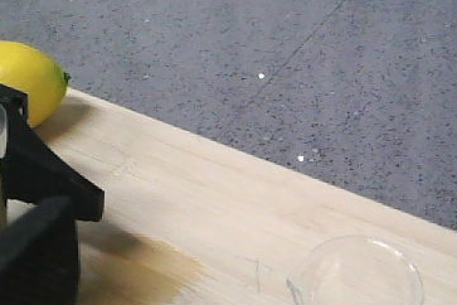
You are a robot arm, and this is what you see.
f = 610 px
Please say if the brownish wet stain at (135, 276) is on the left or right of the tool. left
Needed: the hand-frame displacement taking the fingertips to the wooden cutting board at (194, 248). 2.1 in to the left, 5.4 in down, 7.0 in forward
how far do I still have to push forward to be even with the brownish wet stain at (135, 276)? 6.4 in
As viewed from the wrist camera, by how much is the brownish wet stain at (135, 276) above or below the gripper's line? 5.5 in down
